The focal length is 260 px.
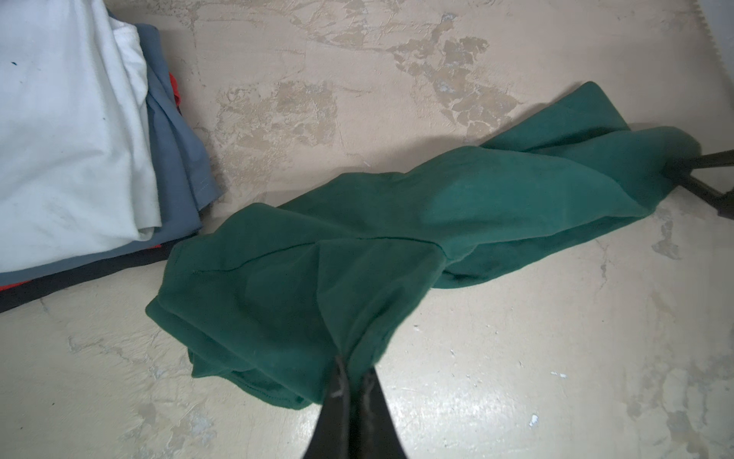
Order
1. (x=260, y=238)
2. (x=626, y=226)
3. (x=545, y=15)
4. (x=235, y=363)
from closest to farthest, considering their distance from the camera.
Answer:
(x=235, y=363) → (x=260, y=238) → (x=626, y=226) → (x=545, y=15)

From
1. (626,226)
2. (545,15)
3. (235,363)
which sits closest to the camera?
(235,363)

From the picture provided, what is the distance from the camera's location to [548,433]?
250mm

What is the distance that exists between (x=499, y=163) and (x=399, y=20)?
23.6 centimetres

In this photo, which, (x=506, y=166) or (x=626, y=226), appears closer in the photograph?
(x=506, y=166)

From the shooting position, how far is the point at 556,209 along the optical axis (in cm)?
24.4

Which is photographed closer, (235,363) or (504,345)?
(235,363)

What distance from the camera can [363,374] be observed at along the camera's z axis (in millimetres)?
84

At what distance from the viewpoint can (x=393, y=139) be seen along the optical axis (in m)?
0.306

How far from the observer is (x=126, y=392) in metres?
0.245

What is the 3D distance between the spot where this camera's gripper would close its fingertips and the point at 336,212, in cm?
17.1

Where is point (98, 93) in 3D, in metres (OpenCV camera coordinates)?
(-0.211, -0.100, 0.212)

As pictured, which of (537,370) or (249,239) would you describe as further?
(537,370)

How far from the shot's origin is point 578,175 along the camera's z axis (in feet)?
0.803

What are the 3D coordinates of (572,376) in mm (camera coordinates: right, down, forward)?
(223, 147, 260)

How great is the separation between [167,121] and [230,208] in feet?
0.326

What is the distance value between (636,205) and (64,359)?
1.939 ft

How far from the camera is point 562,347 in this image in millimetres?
266

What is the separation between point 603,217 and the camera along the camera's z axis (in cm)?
27.8

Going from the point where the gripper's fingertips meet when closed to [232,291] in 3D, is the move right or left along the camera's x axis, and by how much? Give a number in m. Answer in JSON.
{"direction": "left", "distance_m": 0.097}

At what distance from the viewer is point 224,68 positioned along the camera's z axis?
0.319m

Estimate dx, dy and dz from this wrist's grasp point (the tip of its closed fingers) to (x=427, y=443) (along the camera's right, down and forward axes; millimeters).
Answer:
(72, 147, 150)

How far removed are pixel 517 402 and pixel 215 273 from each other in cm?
31.0

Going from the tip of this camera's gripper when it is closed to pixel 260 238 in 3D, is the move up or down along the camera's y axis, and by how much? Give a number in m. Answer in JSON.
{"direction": "up", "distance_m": 0.038}

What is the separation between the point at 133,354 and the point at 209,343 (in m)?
0.124

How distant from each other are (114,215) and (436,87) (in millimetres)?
352

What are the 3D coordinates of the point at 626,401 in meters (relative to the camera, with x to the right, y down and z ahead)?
(0.274, 0.168, 0.258)
